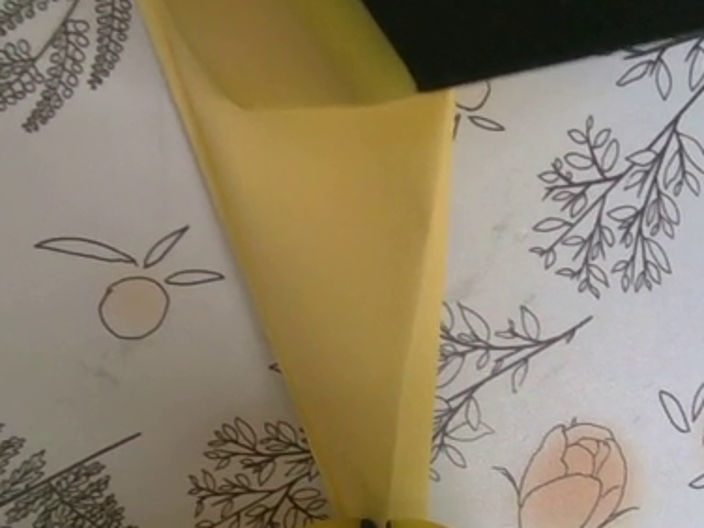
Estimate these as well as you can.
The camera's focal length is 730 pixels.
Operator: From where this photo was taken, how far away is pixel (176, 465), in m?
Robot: Around 0.094 m
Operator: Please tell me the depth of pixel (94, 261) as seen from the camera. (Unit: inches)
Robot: Around 3.6 in
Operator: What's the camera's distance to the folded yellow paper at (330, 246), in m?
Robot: Around 0.095 m
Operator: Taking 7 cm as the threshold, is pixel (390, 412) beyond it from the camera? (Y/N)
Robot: Y
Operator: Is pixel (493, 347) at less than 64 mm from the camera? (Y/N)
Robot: N
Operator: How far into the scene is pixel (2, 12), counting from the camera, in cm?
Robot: Around 8.9 cm
